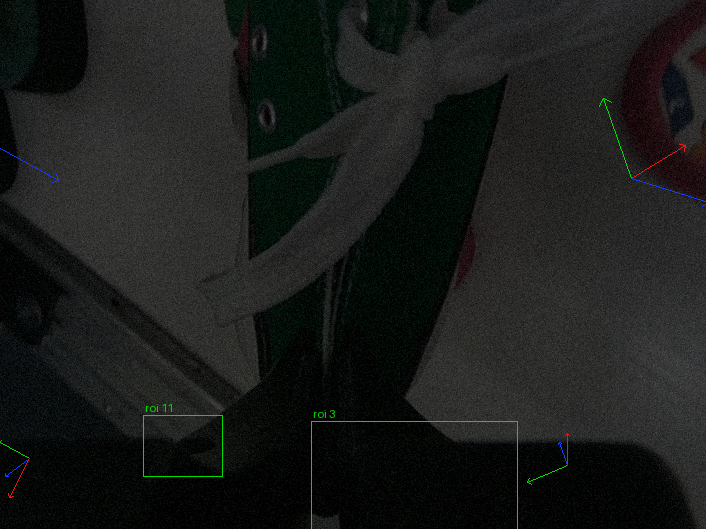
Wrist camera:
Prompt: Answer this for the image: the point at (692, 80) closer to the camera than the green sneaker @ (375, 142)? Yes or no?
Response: No.

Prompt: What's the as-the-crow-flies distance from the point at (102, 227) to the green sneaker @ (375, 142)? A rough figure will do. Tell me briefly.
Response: My estimate is 0.36 metres.

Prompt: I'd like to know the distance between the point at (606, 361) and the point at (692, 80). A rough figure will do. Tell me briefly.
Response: 0.14 metres

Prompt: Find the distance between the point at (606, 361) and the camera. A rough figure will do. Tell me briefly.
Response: Depth: 0.27 metres.

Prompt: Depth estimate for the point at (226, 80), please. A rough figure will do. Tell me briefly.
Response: The point at (226, 80) sits about 0.33 metres away.

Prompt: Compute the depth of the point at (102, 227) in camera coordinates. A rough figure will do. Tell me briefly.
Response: Its depth is about 0.41 metres.

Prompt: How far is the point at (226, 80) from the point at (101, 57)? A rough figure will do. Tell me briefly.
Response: My estimate is 0.11 metres.

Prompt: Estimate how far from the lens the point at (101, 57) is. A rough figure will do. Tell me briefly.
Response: Its depth is about 0.37 metres.

